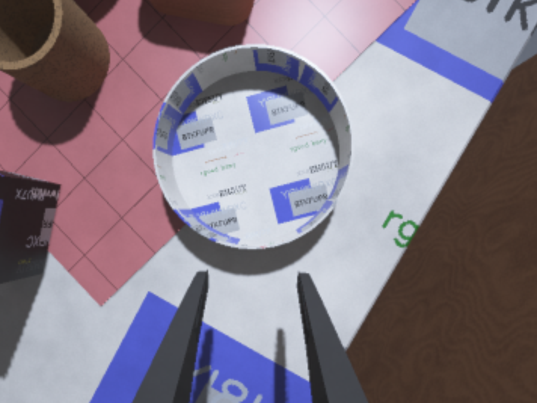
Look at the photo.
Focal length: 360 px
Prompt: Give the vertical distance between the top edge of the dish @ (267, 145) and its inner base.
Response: around 1.0 in

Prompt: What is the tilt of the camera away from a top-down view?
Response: around 3 deg

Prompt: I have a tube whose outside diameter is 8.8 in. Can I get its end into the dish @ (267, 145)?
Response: no

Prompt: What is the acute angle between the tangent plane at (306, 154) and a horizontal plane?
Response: around 0 deg

